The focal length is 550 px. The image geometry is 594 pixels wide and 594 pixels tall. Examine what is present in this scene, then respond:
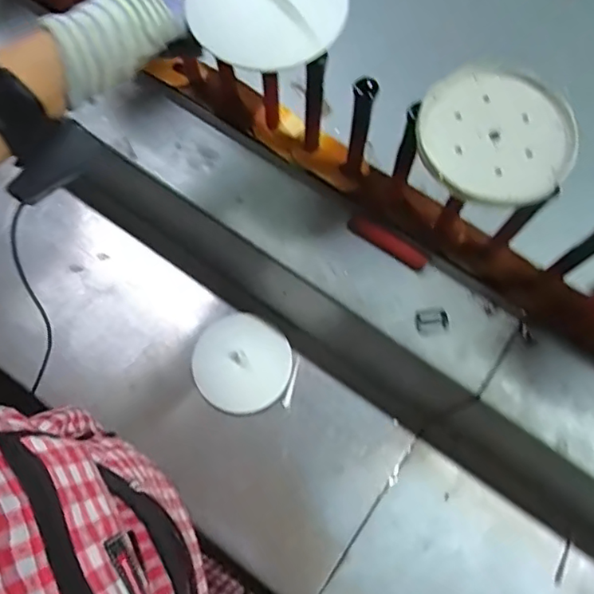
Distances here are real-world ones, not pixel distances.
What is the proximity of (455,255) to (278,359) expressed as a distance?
26.3cm

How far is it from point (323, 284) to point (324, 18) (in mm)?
248

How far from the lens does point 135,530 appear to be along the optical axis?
0.415 meters

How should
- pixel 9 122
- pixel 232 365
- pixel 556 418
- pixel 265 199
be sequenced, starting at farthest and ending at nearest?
1. pixel 232 365
2. pixel 265 199
3. pixel 556 418
4. pixel 9 122

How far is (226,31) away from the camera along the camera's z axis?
418 millimetres

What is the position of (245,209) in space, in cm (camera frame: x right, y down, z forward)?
(-5.6, -9.5, 58.8)

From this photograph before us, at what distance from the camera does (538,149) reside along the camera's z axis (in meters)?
0.390

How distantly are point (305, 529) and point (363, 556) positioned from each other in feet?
0.242

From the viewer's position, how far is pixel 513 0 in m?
0.808

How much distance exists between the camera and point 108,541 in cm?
30.8

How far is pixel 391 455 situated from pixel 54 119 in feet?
1.720

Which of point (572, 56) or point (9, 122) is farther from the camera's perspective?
point (572, 56)

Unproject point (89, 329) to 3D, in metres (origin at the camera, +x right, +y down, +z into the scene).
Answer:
(-0.273, 0.043, 0.720)

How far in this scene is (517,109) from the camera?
400mm

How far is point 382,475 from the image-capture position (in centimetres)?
67.5

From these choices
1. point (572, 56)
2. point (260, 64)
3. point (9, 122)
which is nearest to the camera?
point (9, 122)

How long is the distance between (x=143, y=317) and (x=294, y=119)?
13.10 inches

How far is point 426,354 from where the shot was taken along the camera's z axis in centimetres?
54.1

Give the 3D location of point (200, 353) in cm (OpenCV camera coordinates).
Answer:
(-12.1, 7.1, 68.7)

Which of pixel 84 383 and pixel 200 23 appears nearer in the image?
pixel 200 23

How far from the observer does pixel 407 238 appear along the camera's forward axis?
0.561 metres

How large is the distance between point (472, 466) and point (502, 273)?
0.282 metres

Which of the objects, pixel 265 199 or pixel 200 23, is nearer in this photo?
pixel 200 23
